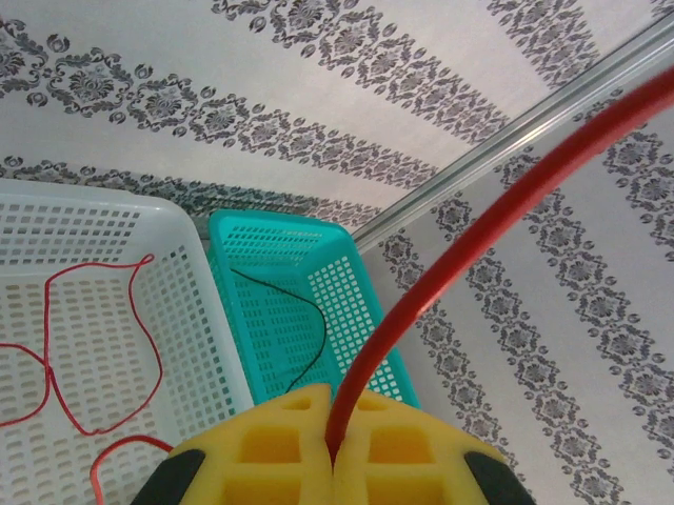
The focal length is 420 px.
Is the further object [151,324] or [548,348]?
[548,348]

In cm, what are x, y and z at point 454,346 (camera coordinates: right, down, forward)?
(22.8, 16.6, 75.9)

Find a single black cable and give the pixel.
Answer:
[324,321]

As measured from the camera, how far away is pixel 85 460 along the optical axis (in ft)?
1.205

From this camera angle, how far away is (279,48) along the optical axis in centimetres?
36.0

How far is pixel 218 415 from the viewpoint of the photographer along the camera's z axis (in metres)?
0.402

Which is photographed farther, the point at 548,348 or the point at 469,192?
the point at 469,192

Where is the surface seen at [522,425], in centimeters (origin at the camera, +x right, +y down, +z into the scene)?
(32.1, 28.3, 68.4)

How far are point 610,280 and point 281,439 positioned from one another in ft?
2.214

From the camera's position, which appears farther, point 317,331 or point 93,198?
point 317,331

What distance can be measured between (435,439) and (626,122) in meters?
0.053

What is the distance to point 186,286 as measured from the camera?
1.424 ft

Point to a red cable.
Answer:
(479, 237)

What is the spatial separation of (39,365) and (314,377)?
1.129 feet

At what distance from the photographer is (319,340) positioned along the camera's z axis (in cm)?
64.8

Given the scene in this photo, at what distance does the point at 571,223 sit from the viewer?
24.85 inches

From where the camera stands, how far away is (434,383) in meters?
0.785

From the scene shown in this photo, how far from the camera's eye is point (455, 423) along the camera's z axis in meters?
0.759

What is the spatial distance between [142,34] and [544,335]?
0.668m
